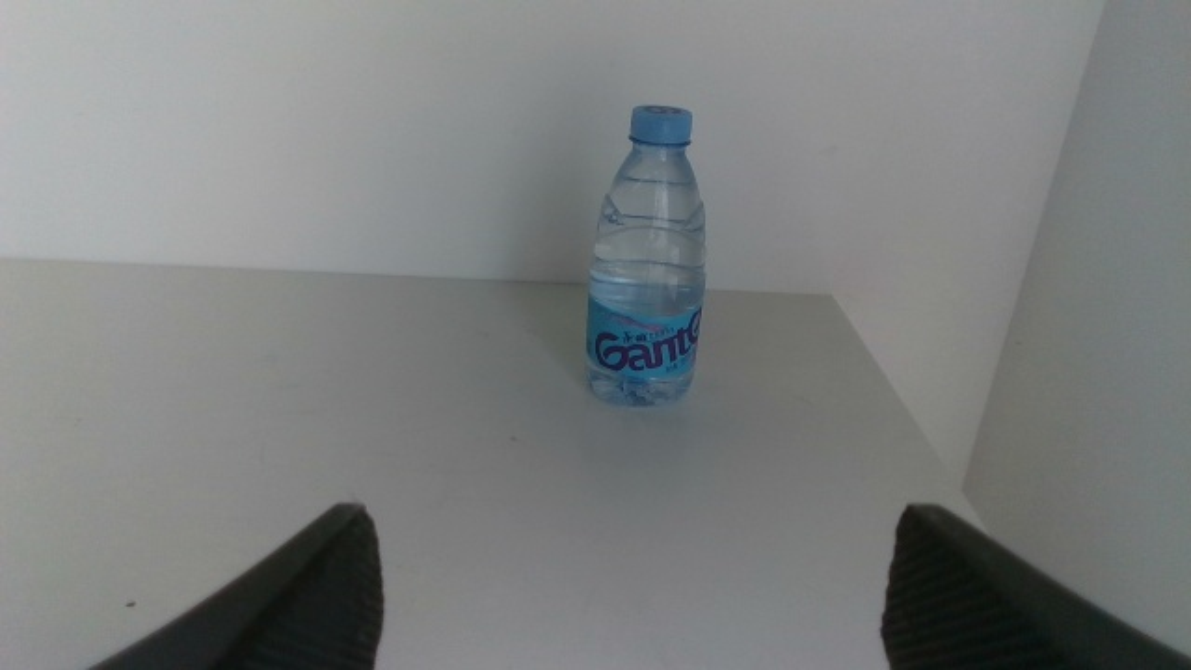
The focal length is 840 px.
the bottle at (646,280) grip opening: 6.4 centimetres
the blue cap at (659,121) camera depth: 45.9 centimetres
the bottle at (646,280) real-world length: 17.1 centimetres
